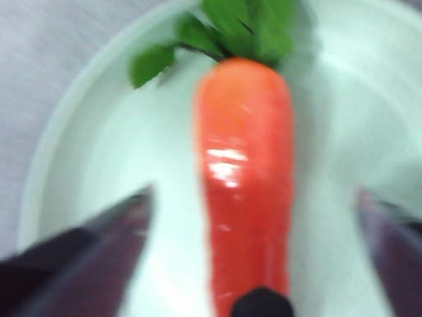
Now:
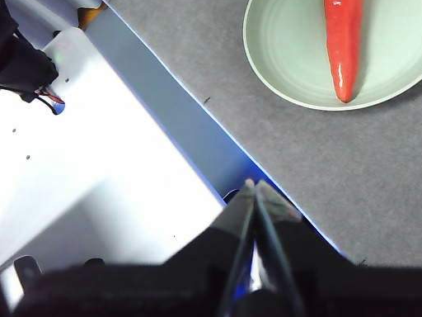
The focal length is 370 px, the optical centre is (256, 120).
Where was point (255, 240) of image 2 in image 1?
on the gripper
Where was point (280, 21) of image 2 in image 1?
[124, 179]
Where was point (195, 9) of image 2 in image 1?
out of view
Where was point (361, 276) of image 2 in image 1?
on the gripper
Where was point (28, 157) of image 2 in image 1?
out of view
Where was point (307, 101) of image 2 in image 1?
out of view
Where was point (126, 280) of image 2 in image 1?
on the gripper
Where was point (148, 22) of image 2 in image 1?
out of view
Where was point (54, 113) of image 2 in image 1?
out of view
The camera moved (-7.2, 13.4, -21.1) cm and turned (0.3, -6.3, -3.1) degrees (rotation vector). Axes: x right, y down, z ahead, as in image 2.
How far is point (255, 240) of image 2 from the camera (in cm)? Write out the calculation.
Same point in image 1: it moves with the camera, so can't triangulate
Depth by eye ≈ 11.7 cm
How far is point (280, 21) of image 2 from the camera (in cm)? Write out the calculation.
Same point in image 1: (124, 179)
Lens distortion: small
Without the rotation = (124, 179) rotated by (-0.3, 6.3, 3.1) degrees = (165, 173)
Parallax in y = 173 - 21 = 152 px
Pixels from centre = 173 - 120 = 53 px
Depth = (focal length · move down - pixels from centre · move ahead) / parallax = (370 · 13.4 - 53 · (-21.1)) / 152 = (4958 - (-1118.3)) / 152 = 6076.3 / 152 = 40.0 cm
